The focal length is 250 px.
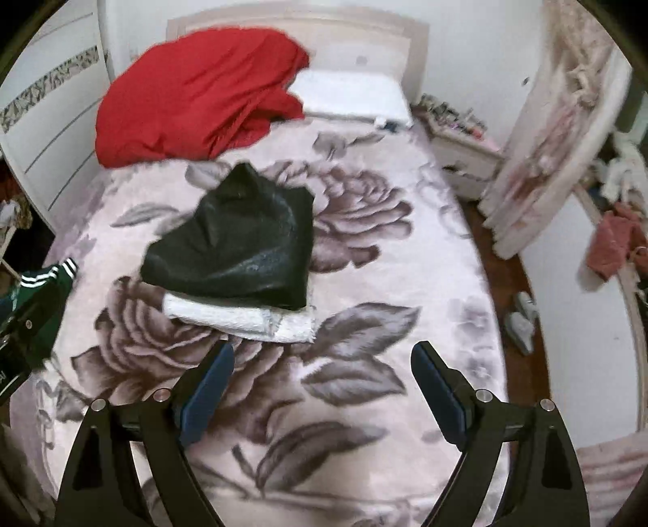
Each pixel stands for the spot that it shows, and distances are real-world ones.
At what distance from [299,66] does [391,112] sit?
1.464 feet

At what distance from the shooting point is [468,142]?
883mm

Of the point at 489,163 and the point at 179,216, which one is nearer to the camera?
the point at 179,216

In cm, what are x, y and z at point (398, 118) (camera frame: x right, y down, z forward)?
(27.6, -56.5, 75.2)

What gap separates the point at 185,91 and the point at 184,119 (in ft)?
0.379

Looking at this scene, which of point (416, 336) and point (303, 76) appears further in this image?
point (303, 76)

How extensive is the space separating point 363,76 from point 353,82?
0.276ft

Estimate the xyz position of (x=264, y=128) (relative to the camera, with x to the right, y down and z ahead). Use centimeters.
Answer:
(-17.6, -44.1, 64.8)

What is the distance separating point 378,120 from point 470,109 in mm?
717

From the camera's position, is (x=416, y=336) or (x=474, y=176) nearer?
(x=416, y=336)

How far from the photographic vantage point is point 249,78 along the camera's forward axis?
1.973 feet

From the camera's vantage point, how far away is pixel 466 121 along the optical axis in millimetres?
953

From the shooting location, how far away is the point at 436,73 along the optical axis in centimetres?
82.1

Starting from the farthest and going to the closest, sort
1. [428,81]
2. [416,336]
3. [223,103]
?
[428,81]
[223,103]
[416,336]

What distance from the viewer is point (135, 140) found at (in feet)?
1.742

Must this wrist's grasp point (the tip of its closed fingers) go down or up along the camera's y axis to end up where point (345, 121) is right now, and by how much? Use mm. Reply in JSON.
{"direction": "up", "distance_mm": 557}

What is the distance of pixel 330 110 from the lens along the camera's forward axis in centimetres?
71.8

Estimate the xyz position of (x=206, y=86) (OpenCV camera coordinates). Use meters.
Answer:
(-0.355, -0.573, 0.536)

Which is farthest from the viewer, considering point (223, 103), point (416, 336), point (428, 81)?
point (428, 81)

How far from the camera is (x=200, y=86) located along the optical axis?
530mm

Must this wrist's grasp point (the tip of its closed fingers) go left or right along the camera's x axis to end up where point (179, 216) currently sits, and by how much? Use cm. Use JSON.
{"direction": "left", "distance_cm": 31.1}

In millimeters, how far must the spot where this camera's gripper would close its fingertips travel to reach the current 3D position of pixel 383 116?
886

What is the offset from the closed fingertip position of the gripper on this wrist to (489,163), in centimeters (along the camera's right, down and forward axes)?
(83.0, -58.9, 82.8)

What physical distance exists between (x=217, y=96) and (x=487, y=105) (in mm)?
1307

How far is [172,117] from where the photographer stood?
0.528 m

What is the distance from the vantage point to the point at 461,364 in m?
0.351

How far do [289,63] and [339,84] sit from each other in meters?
0.221
